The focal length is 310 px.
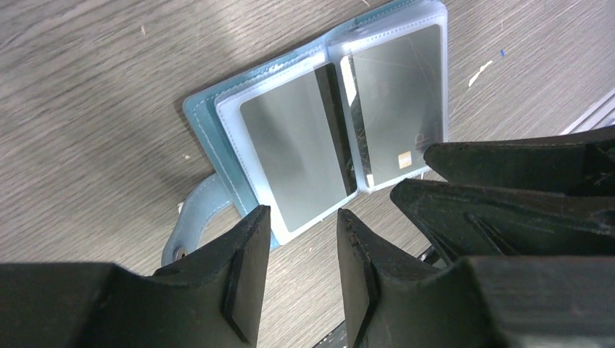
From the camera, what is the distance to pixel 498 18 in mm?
227

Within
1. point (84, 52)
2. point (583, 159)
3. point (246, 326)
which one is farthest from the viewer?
point (583, 159)

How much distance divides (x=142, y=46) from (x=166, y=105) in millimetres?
25

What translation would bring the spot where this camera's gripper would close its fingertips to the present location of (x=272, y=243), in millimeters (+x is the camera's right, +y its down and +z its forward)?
(-19, 24, 42)

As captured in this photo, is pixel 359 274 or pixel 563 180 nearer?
pixel 359 274

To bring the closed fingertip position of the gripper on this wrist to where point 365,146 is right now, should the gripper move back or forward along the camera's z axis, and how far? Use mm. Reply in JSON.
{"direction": "forward", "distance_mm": 30}

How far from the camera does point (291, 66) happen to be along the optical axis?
0.476 feet

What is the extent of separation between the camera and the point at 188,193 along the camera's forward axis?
6.16 inches

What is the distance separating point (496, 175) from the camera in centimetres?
17.1

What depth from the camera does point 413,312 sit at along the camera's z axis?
0.050 m

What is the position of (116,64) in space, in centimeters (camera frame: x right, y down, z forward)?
(-7.4, -4.3, 12.0)

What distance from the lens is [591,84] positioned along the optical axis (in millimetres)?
361

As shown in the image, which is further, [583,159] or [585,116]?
[585,116]

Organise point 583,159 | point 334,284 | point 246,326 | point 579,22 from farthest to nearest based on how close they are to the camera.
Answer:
1. point 579,22
2. point 334,284
3. point 583,159
4. point 246,326

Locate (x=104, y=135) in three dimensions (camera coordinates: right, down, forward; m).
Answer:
(-0.083, -0.017, 0.127)

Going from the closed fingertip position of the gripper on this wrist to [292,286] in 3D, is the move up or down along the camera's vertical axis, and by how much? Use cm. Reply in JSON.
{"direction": "down", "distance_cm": 6.3}

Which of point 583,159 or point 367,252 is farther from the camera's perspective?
point 583,159

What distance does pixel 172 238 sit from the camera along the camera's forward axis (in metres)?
0.144

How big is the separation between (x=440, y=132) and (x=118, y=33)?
174mm

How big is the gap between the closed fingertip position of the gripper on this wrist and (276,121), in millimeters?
46

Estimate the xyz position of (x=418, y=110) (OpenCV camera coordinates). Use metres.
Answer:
(0.064, -0.038, 0.179)

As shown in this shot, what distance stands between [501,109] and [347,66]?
20.1 cm

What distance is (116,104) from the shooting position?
0.125m

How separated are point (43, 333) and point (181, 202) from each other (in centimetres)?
13.3

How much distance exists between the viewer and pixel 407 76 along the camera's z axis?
0.166m

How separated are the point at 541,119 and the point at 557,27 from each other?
95 millimetres

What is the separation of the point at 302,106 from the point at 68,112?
96mm
